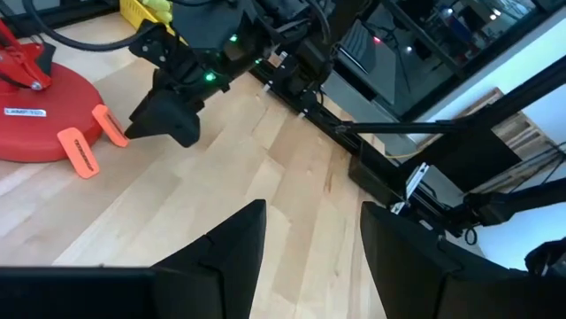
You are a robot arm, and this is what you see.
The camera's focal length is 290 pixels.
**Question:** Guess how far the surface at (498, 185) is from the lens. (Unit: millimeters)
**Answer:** roughly 3355 millimeters

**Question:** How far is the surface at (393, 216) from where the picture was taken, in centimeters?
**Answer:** roughly 9.0 centimeters

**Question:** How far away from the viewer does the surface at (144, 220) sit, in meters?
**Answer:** roughly 0.354 meters

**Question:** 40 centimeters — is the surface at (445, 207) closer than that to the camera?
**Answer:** no

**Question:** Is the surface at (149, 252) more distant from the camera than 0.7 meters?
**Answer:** no

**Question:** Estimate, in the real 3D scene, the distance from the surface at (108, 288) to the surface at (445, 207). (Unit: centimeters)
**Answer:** roughly 97.0 centimeters

